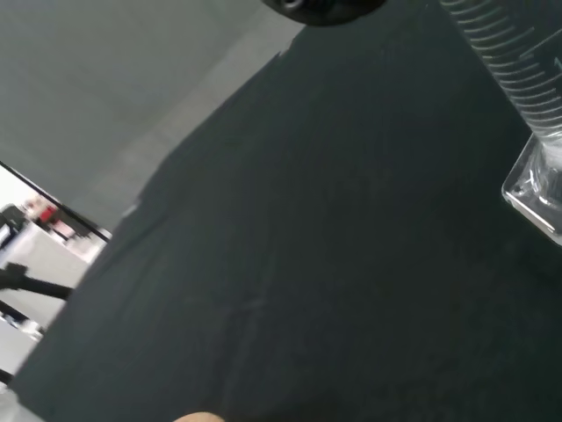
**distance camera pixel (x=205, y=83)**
1899 millimetres.

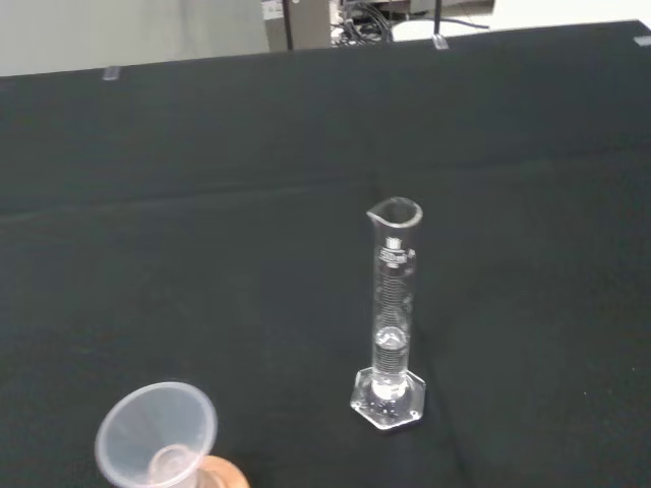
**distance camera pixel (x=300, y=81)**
898 millimetres.

